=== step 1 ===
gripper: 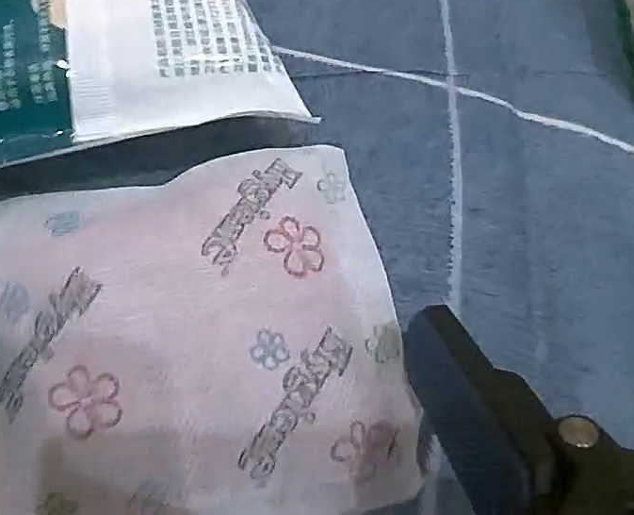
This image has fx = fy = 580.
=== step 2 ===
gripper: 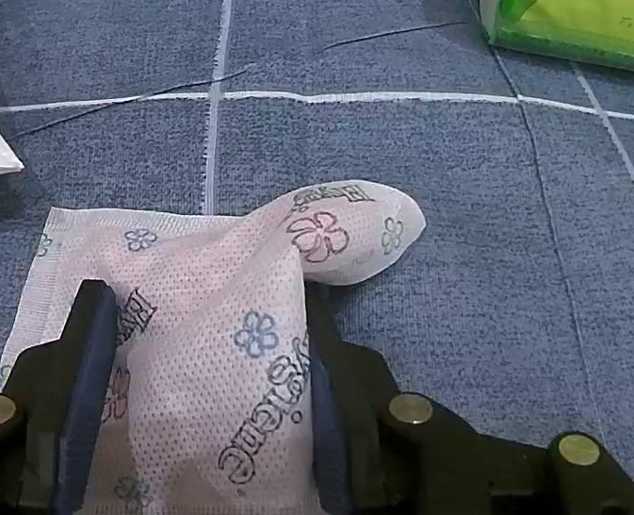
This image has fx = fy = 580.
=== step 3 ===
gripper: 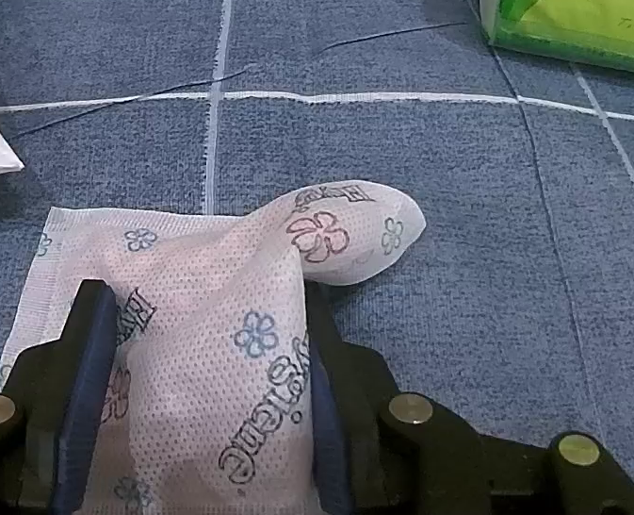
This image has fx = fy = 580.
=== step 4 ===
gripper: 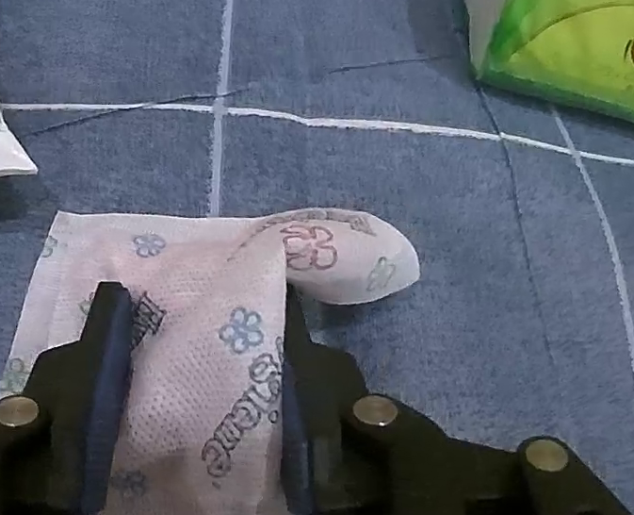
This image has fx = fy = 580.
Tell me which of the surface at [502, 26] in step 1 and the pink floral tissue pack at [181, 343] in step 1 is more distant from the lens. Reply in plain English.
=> The surface at [502, 26] in step 1 is more distant.
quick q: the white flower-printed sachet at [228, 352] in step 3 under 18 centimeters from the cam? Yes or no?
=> Yes.
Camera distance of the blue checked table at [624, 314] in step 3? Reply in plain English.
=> Somewhere near 14 centimeters.
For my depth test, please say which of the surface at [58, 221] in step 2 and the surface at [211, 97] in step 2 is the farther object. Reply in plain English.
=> The surface at [211, 97] in step 2 lies farther out.
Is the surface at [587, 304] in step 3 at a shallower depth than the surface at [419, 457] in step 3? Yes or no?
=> No.
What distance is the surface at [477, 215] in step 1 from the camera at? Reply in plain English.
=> It's roughly 16 centimeters from the lens.
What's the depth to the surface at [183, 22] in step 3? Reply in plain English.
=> Estimated at 18 centimeters.
